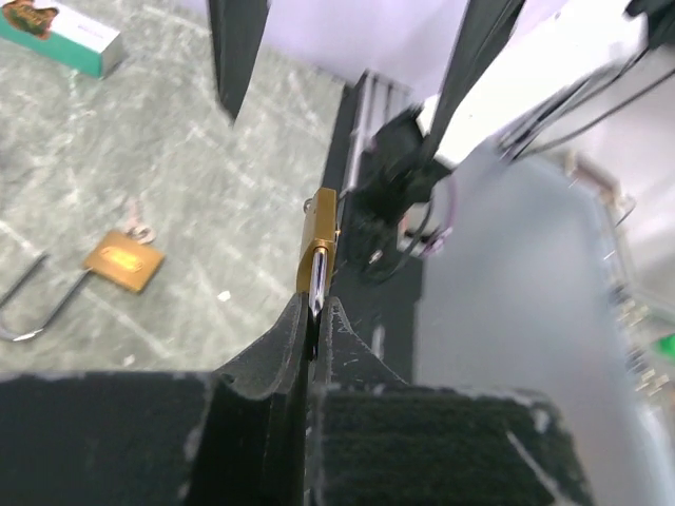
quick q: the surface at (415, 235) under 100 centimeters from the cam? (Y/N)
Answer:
Y.
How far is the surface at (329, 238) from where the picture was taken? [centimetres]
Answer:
14.5
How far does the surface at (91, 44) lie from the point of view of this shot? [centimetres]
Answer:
46.1
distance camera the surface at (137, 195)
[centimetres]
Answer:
44.0
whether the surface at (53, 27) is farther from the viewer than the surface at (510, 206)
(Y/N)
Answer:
N.
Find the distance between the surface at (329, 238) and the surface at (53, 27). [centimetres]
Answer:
50.0
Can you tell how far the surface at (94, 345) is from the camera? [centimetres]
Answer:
35.8
